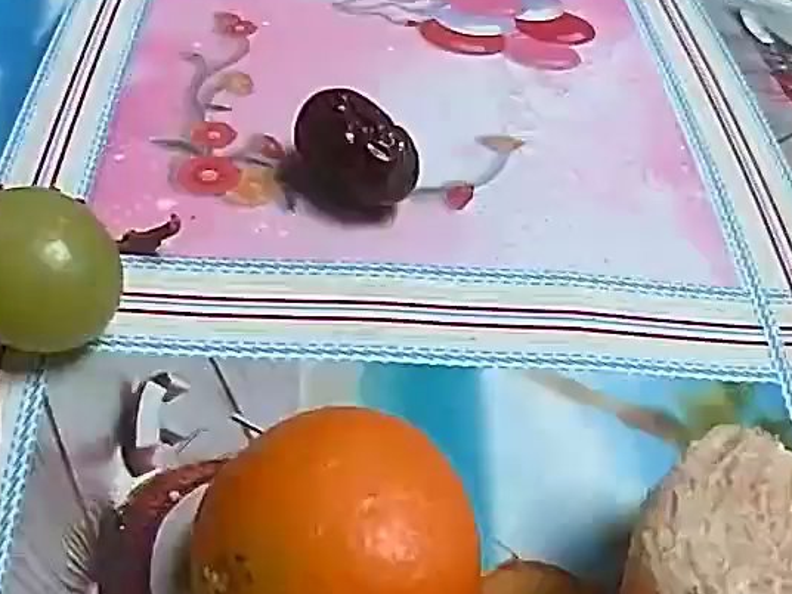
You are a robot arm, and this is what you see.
> If the image is given a quarter turn clockwise, would the green grape @ (36, 269) end up below or above the dark date @ (356, 149)?
above
> From which side of the photo should a sideways-moving cover start so that the green grape @ (36, 269) stays visible longer than the dark date @ (356, 149), left or right?
right
> In top-left-origin pixel coordinates, is the y of the dark date @ (356, 149) minus the y of the green grape @ (36, 269) negative or positive?
negative
